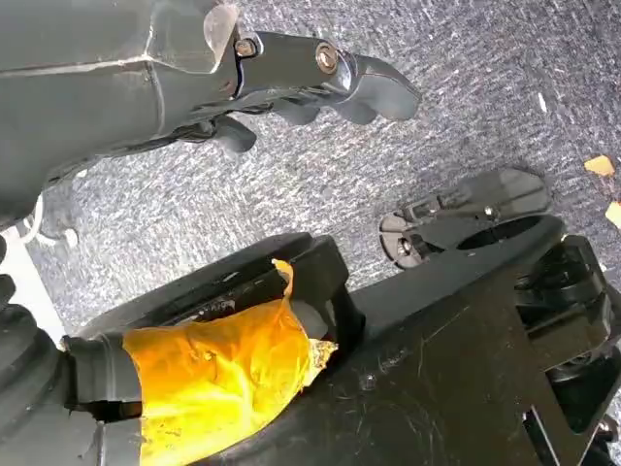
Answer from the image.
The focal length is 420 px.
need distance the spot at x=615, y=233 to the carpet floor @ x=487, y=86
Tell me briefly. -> I get 15.8 cm.
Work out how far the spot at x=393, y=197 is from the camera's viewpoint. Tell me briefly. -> 42.0 cm from the camera.
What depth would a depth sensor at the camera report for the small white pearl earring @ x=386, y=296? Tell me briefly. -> I can't spot any small white pearl earring.
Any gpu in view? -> nope
